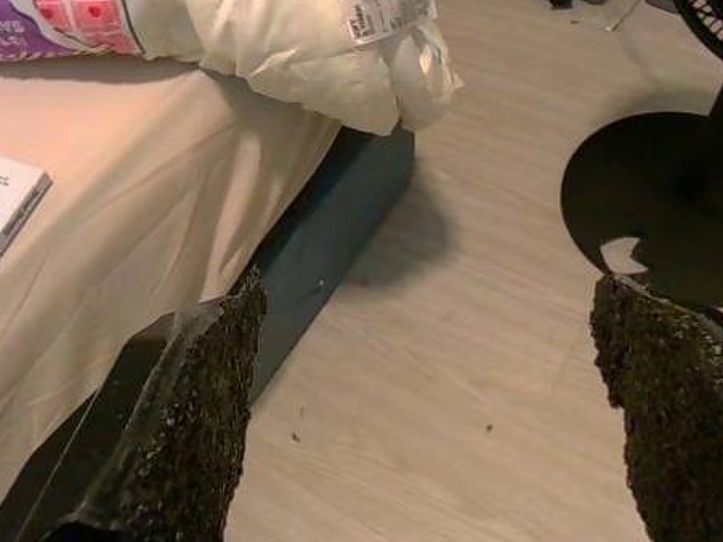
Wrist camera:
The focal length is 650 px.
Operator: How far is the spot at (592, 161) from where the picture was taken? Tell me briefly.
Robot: 955 mm.
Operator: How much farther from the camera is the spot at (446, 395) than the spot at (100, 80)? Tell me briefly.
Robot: Looks like 309 mm.
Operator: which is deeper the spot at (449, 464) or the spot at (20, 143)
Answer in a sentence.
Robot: The spot at (449, 464) is further.
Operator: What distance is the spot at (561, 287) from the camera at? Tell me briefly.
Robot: Close to 863 mm.
